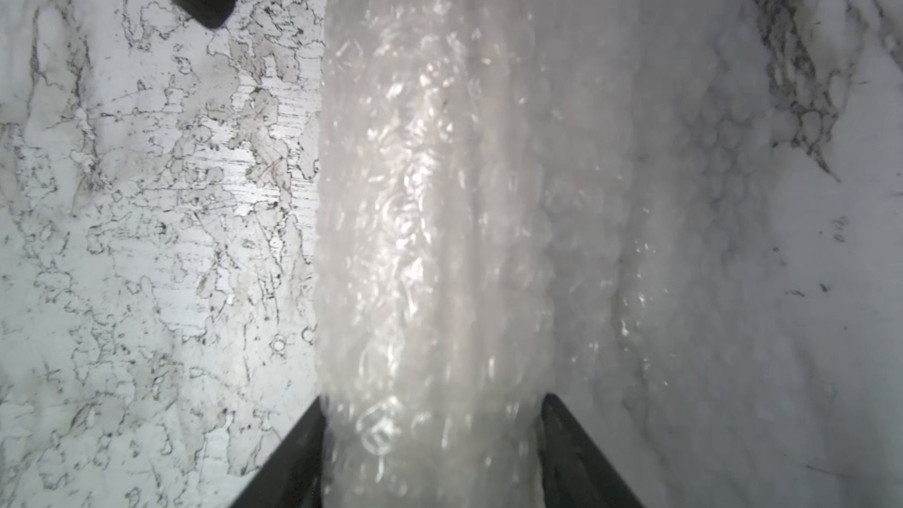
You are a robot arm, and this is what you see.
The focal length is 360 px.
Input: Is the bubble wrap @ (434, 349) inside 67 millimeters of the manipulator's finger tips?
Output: yes
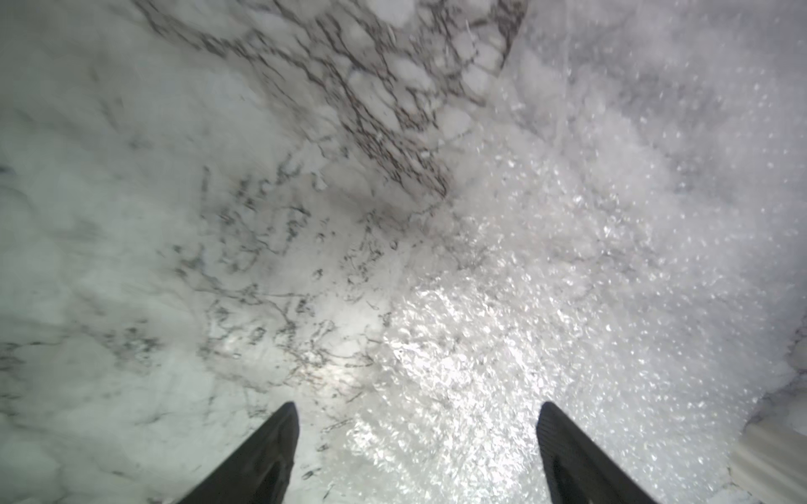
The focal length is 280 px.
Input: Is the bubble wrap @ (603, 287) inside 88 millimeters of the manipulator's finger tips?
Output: no
